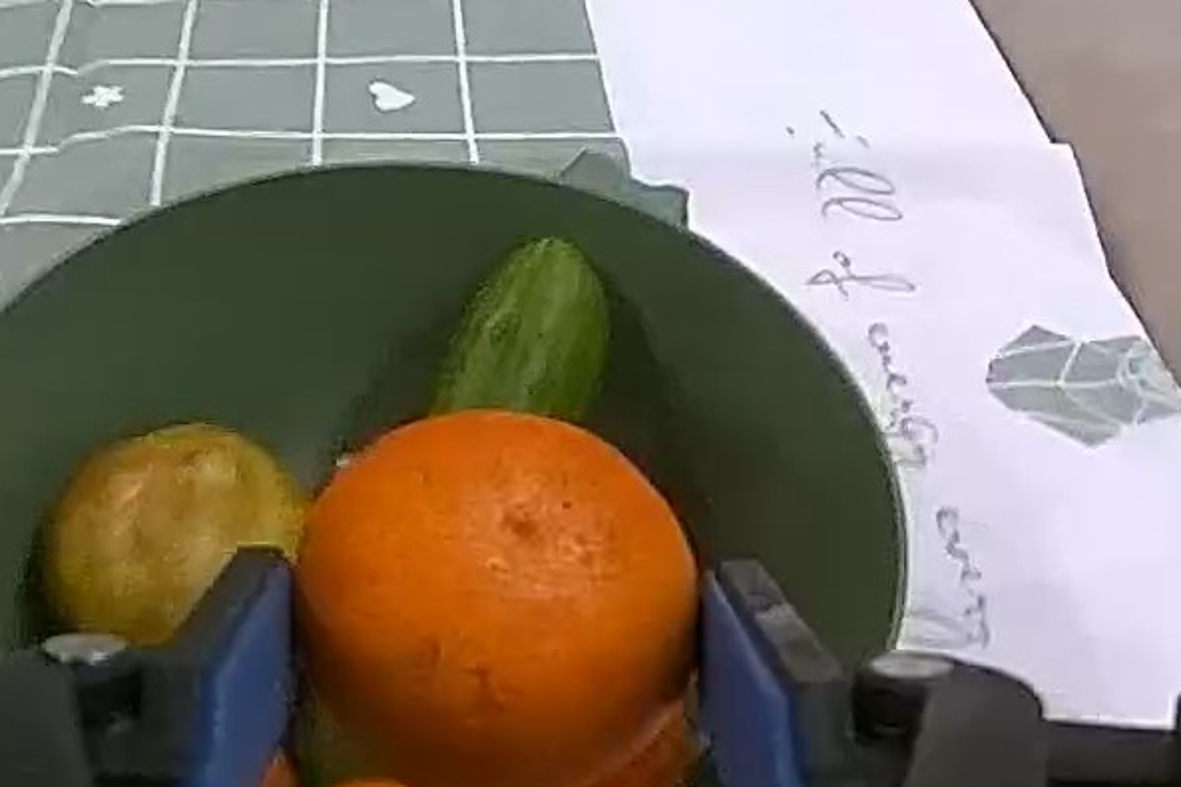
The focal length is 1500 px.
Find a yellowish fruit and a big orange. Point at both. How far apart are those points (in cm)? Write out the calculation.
Yellowish fruit: pixel (168, 523), depth: about 29.3 cm
Big orange: pixel (500, 602), depth: about 13.1 cm
Gap in the image plane: about 7.1 cm
Depth gap = 29.3 - 13.1 = 16.2 cm
Total distance = sqrt(gap in the image plane^2 + depth gap^2) = sqrt(7.1^2 + 16.2^2) = 17.7 cm
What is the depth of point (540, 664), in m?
0.129
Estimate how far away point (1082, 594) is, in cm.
35.2
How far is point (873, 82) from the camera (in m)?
0.521
